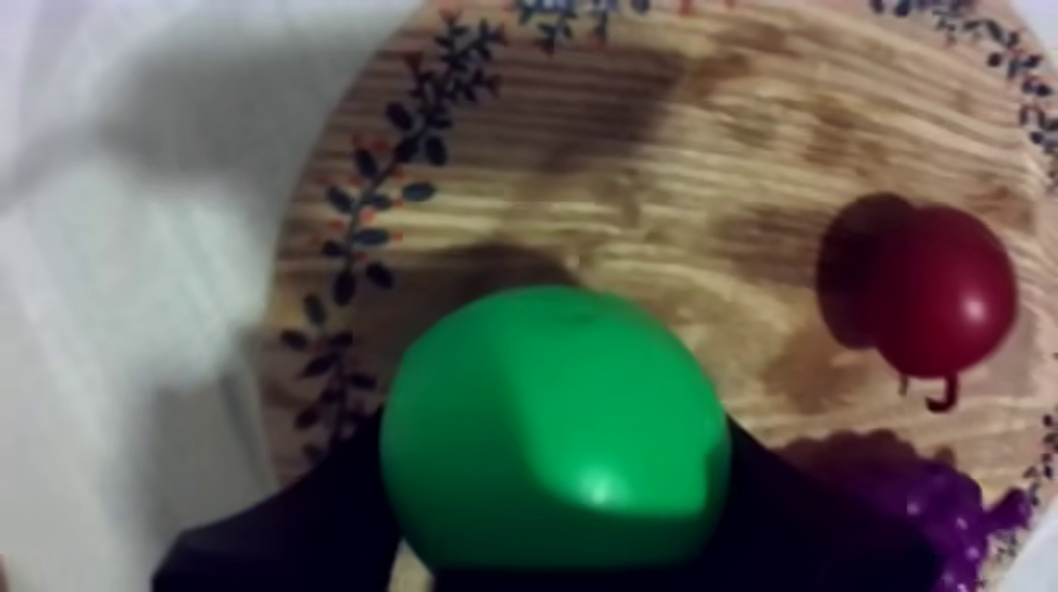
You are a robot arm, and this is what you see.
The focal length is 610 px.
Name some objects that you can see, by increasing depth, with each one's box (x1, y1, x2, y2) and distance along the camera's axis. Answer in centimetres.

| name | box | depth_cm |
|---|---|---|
| red toy fruit | [864, 206, 1017, 411] | 13.2 |
| purple grape bunch | [841, 460, 1031, 592] | 14.6 |
| round wooden board | [260, 0, 1058, 501] | 16.1 |

